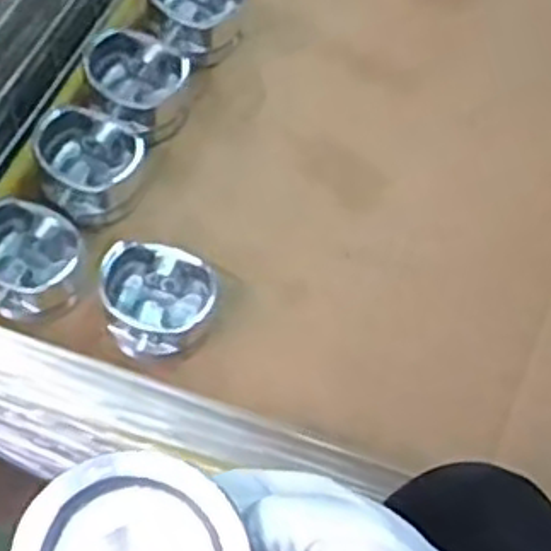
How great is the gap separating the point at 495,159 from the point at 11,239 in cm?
36.2

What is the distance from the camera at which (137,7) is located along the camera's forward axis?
2.571ft

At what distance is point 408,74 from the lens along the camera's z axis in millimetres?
793

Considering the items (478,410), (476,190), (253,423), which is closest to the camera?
(253,423)

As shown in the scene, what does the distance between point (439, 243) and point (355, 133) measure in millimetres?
105

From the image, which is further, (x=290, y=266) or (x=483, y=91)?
(x=483, y=91)

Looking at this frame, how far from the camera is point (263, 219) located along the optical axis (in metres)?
0.723

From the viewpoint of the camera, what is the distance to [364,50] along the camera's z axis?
79.9cm

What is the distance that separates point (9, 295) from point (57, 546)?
1.205 ft

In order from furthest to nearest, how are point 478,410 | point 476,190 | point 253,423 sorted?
point 476,190 > point 478,410 > point 253,423

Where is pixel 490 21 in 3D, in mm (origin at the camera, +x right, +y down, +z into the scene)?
(175, -207, 853)

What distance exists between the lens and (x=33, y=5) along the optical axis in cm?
69.6

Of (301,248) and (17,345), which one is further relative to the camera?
(301,248)

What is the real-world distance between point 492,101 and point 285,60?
0.163m

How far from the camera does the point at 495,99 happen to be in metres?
0.799

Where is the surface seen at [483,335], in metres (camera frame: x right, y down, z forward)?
(0.144, 0.042, 0.701)

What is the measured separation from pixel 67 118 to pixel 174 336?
7.16 inches

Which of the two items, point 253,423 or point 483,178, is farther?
point 483,178

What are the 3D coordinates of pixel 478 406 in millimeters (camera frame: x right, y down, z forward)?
(136, 89, 677)

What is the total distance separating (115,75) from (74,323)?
19.7cm

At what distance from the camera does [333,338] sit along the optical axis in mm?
690

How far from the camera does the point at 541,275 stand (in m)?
0.725

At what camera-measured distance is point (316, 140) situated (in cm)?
75.3
